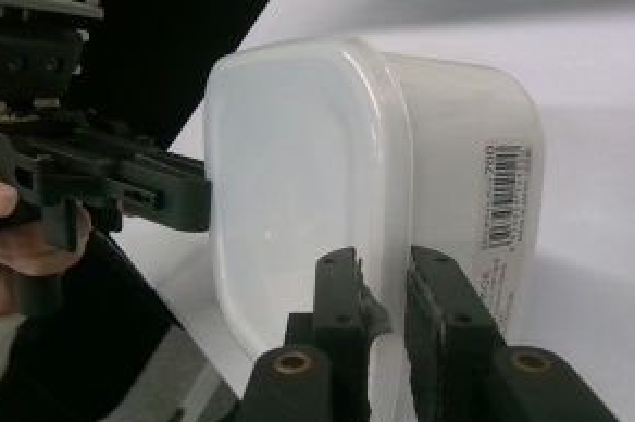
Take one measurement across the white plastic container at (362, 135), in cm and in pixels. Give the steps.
Real span ≈ 13.6 cm
Opposite edges: (212, 239), (533, 239)
Span in pixels = 533 − 212 = 321 px
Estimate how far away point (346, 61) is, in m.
0.114
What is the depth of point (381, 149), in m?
0.104
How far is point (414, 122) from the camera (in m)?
0.117
